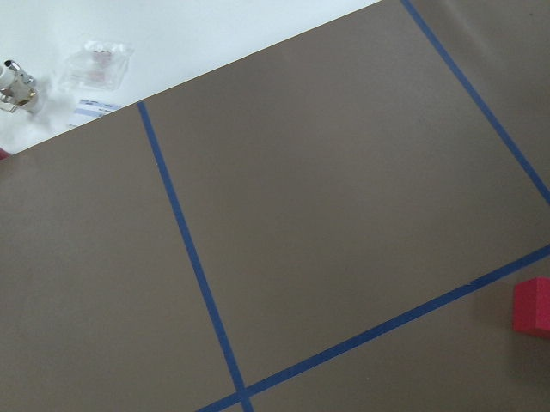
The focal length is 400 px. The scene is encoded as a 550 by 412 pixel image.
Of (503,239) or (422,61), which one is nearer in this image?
(503,239)

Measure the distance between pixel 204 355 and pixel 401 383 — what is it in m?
0.21

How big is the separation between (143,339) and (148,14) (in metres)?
0.57

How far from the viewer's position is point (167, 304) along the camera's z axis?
46.1 centimetres

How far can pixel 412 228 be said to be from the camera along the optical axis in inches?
18.16

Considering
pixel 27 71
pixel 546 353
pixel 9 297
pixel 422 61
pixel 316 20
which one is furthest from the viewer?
pixel 27 71

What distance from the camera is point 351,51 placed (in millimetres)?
548

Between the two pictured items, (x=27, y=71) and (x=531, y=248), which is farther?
(x=27, y=71)

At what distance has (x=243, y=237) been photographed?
478mm

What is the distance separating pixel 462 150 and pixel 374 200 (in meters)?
0.13

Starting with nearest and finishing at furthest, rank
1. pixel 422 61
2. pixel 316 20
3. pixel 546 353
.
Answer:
pixel 546 353
pixel 422 61
pixel 316 20

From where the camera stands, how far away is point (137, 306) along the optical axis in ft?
1.52

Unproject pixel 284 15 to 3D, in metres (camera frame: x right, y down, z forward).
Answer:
(0.016, -0.332, 0.685)

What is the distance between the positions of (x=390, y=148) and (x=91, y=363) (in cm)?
43.2

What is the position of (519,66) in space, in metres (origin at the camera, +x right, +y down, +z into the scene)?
(0.317, -0.184, 0.515)

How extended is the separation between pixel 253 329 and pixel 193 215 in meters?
0.15

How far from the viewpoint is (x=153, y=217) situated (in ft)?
1.63

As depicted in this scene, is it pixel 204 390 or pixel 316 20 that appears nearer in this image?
pixel 204 390

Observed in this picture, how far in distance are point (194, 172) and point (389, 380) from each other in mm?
332

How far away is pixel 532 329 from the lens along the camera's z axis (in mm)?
387

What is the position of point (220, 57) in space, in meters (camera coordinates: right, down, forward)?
(-0.092, -0.253, 0.672)

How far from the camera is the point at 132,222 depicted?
498 mm

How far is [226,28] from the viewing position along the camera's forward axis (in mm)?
691
